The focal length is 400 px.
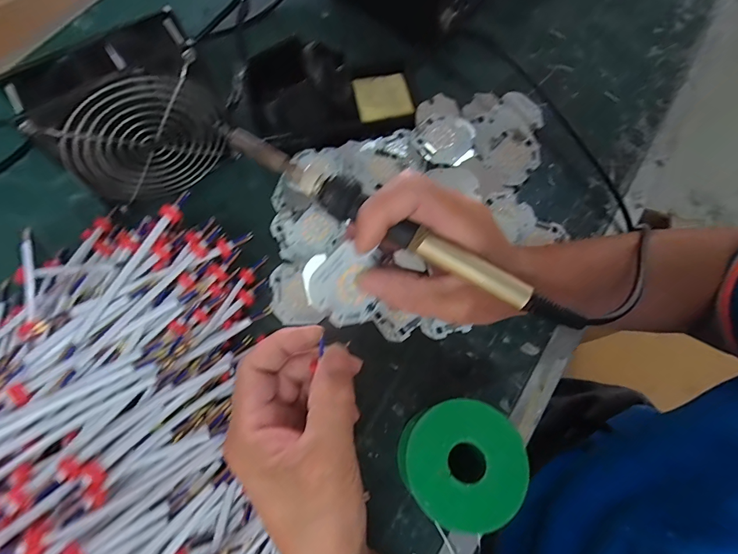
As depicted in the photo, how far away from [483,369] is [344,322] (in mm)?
143

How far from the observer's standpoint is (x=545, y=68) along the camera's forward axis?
0.403 meters

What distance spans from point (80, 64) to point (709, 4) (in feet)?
1.924

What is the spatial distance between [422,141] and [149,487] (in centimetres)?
32.3

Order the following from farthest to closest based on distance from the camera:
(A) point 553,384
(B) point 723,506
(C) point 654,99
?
(C) point 654,99 → (A) point 553,384 → (B) point 723,506

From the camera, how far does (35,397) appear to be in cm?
24.0

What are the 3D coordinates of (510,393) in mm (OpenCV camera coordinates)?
(109, 90, 308)

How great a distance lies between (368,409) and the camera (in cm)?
30.1

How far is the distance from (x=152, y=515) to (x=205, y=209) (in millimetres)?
239

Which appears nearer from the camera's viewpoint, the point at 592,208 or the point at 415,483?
the point at 415,483

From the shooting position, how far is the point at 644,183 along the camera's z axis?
378 mm

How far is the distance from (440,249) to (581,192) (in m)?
0.238

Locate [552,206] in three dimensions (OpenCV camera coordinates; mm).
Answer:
(169, -65, 367)

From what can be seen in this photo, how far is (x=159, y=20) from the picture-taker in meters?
0.267

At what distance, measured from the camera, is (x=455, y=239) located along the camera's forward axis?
0.197m

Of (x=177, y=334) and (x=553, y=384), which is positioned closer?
(x=177, y=334)

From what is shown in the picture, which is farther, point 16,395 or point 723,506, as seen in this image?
point 16,395

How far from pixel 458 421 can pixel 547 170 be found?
25.8 cm

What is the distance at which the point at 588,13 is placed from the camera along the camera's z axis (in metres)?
0.429

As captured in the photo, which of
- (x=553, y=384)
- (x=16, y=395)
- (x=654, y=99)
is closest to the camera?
(x=16, y=395)

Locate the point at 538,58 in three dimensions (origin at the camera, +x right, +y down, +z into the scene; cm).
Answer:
(17.2, -22.3, 40.6)

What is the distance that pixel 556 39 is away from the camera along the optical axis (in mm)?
418

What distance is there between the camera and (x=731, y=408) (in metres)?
0.227
